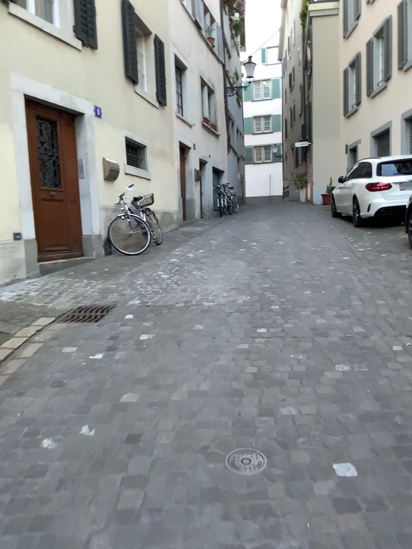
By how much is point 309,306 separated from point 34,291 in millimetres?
2895

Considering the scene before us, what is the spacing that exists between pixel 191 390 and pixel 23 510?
3.62 ft

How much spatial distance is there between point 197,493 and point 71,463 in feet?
2.05

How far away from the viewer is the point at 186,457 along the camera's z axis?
80.5 inches

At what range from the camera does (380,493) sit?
5.69ft

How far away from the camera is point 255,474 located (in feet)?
6.23

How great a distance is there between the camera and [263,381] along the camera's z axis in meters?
2.70

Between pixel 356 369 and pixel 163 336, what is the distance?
4.76 ft

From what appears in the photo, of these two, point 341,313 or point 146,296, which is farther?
point 146,296

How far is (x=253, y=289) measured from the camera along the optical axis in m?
4.69

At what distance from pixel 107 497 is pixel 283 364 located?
4.72 feet

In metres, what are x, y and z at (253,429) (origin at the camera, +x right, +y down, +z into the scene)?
(0.24, 0.79, 2.22)

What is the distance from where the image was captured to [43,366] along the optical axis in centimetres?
308

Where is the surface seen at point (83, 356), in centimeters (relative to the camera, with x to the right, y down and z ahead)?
(-86, 62, 322)

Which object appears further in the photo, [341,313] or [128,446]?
[341,313]

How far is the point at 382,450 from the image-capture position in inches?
77.8

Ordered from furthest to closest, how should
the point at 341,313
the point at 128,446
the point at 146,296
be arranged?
the point at 146,296
the point at 341,313
the point at 128,446

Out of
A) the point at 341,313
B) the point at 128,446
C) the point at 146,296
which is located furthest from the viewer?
the point at 146,296

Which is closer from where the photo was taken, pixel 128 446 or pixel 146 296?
pixel 128 446

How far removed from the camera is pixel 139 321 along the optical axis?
3.88 m

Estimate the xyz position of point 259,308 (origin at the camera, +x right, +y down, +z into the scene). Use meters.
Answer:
(0.49, 0.36, 4.06)

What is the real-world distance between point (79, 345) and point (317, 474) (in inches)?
82.9

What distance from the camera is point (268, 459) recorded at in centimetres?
199
